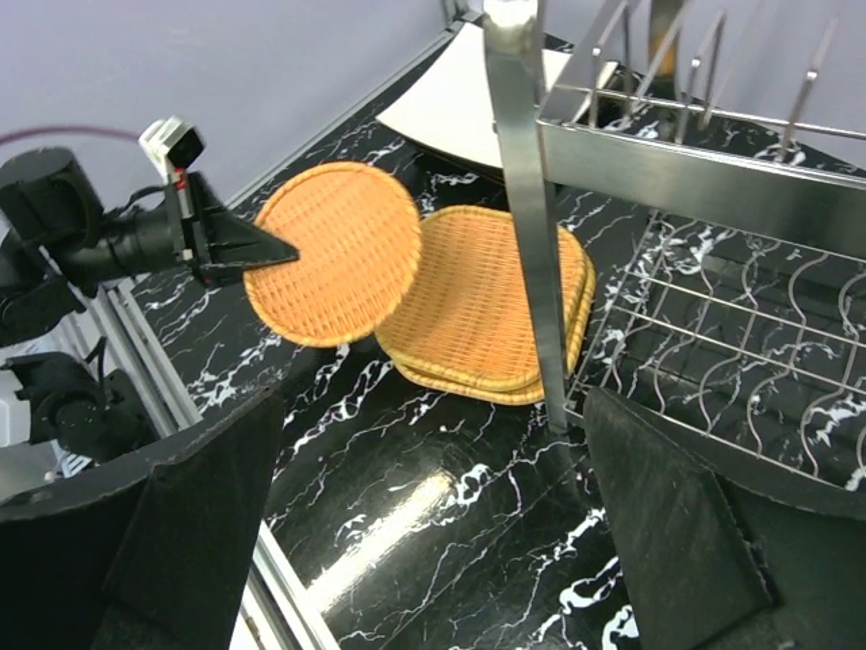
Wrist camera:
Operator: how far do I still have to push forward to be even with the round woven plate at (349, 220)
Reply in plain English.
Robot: About 0.330 m.
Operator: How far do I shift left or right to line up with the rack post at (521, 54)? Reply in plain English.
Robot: Something like 0.030 m right.
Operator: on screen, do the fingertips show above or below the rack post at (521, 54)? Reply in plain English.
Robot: The fingertips appear below the rack post at (521, 54) in the 2D image.
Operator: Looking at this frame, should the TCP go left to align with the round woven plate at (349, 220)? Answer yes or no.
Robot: Yes.
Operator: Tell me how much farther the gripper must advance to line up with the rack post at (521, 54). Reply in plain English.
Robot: It's 0.104 m.
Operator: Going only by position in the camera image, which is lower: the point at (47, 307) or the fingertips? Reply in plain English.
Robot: The fingertips are lower in the camera image.
